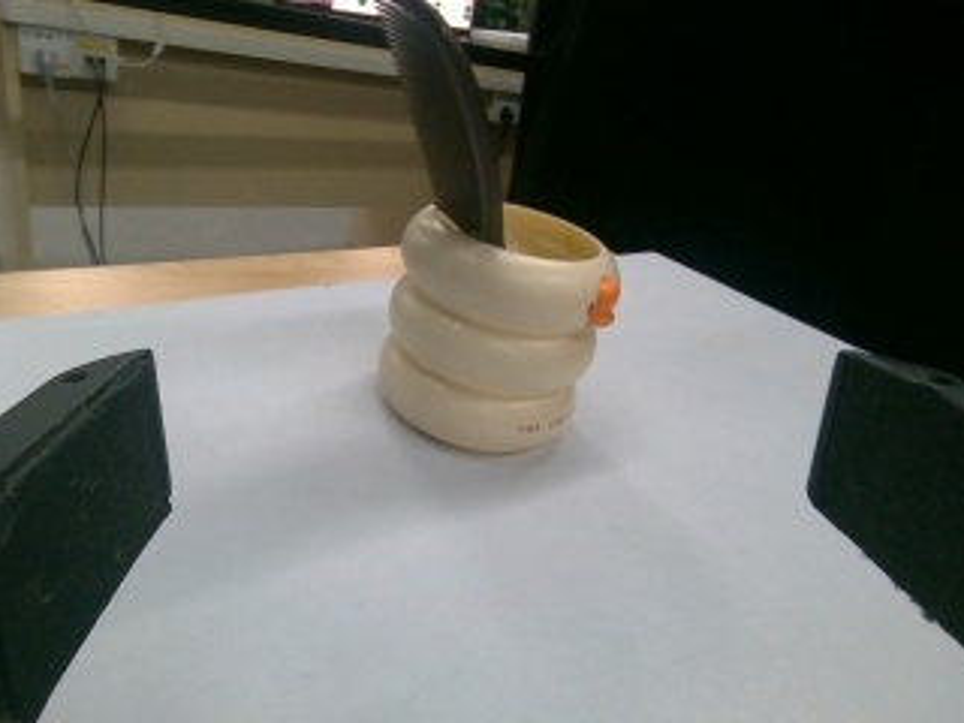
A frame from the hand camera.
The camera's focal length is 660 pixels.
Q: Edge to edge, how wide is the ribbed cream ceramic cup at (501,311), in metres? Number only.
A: 0.097
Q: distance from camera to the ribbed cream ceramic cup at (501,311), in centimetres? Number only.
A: 27.5
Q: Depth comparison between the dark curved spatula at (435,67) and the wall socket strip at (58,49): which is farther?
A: wall socket strip
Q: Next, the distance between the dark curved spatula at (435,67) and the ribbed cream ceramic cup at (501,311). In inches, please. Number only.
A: 3.9
